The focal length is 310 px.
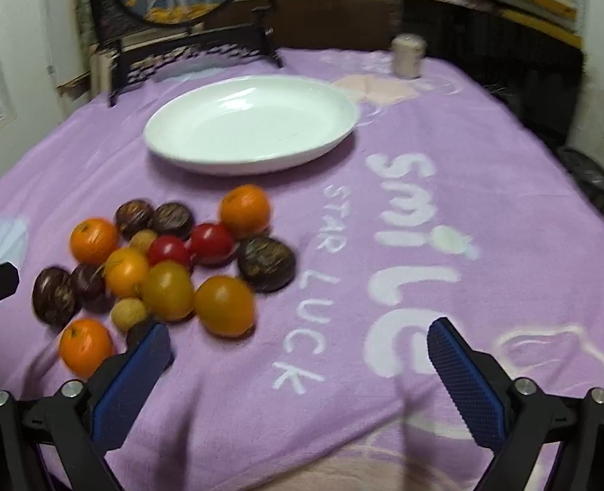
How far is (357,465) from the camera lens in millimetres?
120

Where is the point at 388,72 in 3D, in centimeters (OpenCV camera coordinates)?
(18.5, -36.5, 56.7)

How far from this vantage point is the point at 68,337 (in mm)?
139

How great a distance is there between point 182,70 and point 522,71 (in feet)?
5.622

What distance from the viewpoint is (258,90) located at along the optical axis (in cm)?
41.9

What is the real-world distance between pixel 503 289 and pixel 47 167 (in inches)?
22.09

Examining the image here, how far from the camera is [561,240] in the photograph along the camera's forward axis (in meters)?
0.217

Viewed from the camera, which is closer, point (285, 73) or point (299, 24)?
point (285, 73)

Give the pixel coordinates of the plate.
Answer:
(183, 156)

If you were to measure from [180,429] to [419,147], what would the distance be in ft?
1.149

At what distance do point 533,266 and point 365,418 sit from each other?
0.599ft

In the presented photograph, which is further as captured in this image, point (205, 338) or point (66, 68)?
point (66, 68)

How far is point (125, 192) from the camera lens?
0.283 metres

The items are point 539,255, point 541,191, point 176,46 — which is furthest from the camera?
point 176,46

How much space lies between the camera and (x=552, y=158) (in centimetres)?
31.7

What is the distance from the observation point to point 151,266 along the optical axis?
0.646 feet

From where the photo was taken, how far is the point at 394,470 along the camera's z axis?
0.380 feet

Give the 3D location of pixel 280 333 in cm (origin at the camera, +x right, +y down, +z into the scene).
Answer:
(-1.3, 5.2, 18.1)
